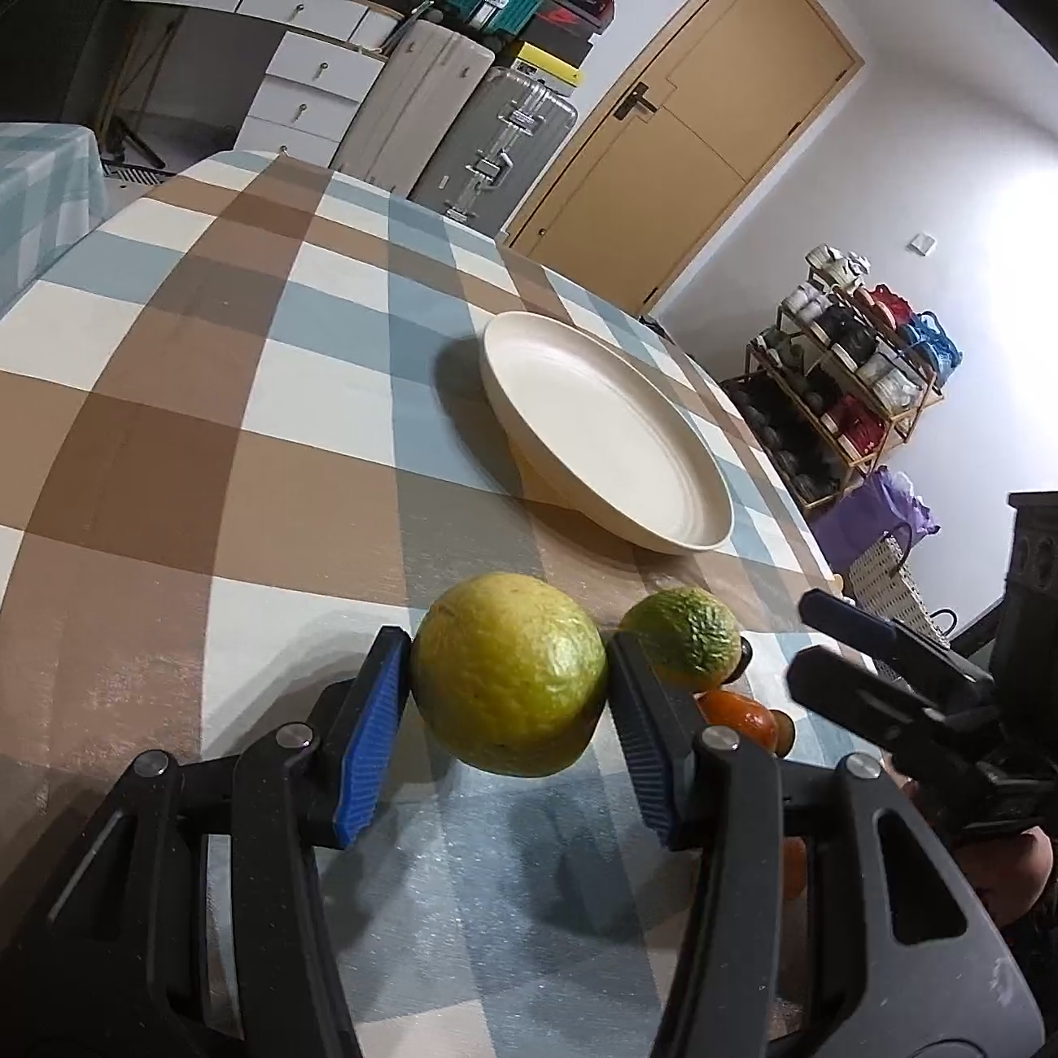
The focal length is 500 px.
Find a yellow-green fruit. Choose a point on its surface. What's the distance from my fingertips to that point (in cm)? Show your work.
Where the fingertips would meet: at (506, 641), depth ≈ 13.1 cm
Yellow-green fruit: at (509, 659), depth ≈ 10.1 cm
Ahead = object depth - fingertip depth = 10.1 - 13.1 = -3.0 cm
Right of the fingertips ≈ 0.1 cm
Down from the fingertips ≈ -0.4 cm
Distance = sqrt(ahead^2 + right^2 + down^2) = sqrt((-3.0)^2 + 0.1^2 + (-0.4)^2) = 3.0 cm
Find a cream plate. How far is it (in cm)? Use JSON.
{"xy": [585, 417], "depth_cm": 32.9}
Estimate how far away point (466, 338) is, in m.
0.317
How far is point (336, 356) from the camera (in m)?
0.229
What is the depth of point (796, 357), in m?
1.633
